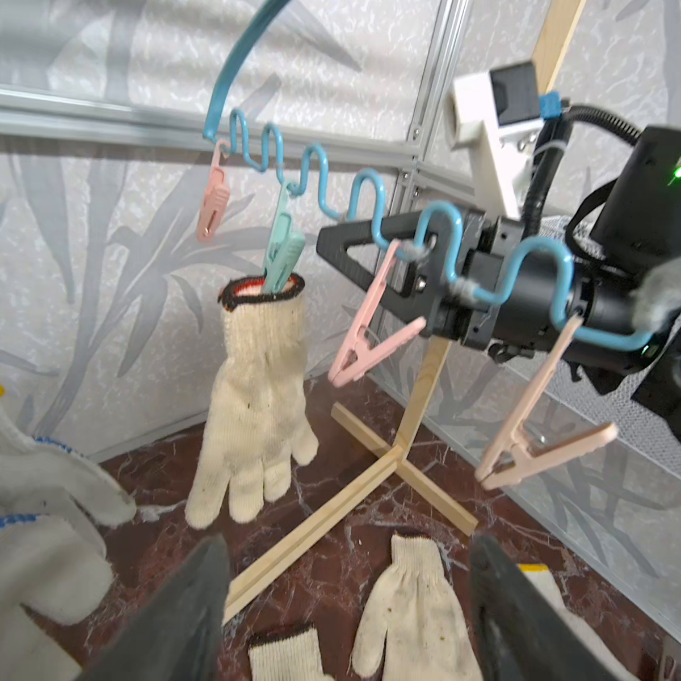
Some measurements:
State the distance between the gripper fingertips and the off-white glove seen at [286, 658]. Estimated at 36.6 centimeters.
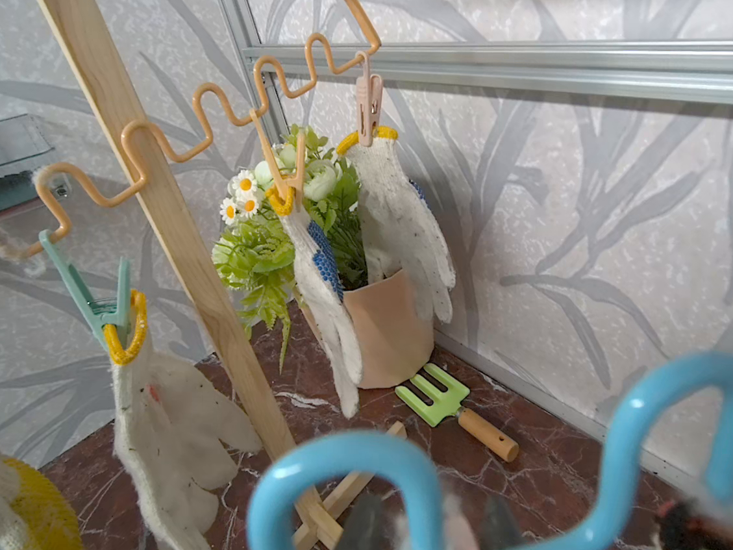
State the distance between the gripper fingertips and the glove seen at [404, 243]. Estimated at 38.2 centimeters.
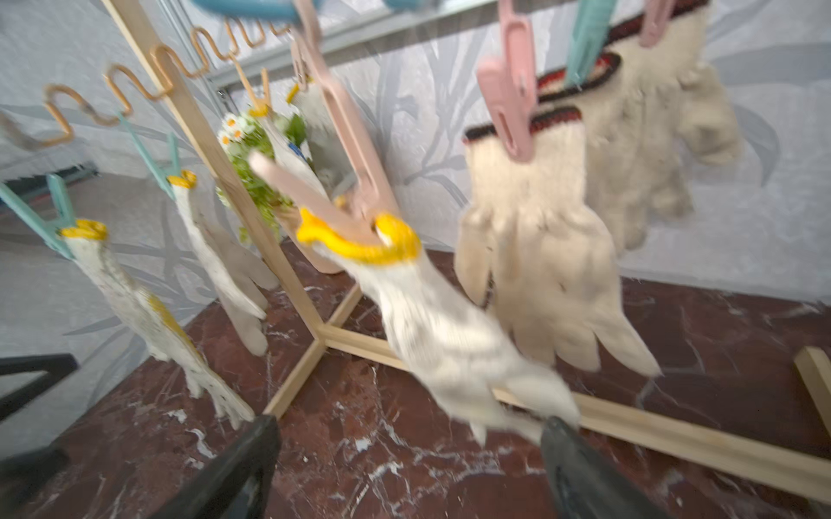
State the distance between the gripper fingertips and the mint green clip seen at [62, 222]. Estimated at 30.6 centimeters.
